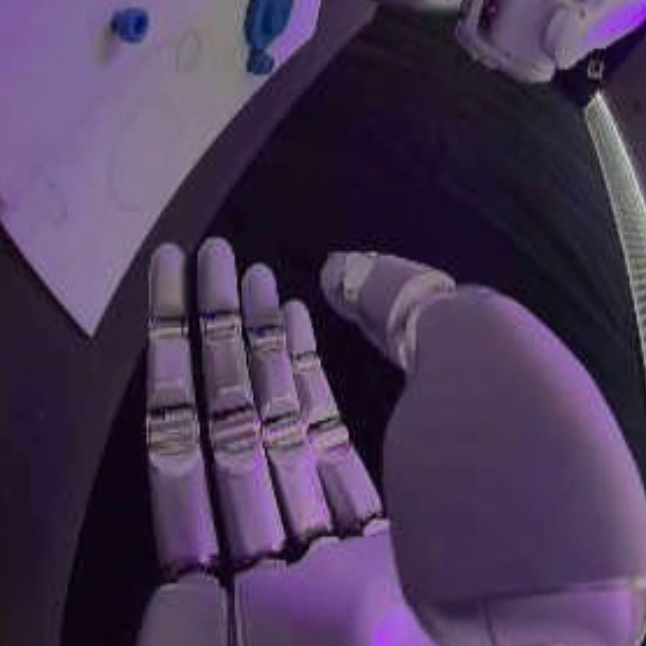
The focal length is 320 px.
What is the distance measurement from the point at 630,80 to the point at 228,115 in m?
3.397

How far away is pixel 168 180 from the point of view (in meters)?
0.237

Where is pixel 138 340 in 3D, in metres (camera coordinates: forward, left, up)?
(0.298, 0.191, -0.011)

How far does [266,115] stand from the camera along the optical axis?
39.3cm

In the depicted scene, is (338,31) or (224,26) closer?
(224,26)

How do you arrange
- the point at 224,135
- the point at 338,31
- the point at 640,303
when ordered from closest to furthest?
the point at 224,135 → the point at 338,31 → the point at 640,303

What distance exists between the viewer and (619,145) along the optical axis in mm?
1644

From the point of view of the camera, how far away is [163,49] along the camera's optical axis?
15.9cm

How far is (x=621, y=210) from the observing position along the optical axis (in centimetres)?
155.3

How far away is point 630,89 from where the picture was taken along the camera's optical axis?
1.541 m

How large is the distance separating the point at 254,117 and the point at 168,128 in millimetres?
182

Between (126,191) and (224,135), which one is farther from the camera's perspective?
(224,135)

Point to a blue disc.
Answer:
(270, 8)

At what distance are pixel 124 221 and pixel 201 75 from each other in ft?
0.338

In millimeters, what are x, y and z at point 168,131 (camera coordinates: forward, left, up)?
(207, 118, 112)

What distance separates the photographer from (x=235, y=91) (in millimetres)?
272

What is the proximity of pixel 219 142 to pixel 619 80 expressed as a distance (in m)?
3.509

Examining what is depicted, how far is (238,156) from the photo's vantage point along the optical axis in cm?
37.1
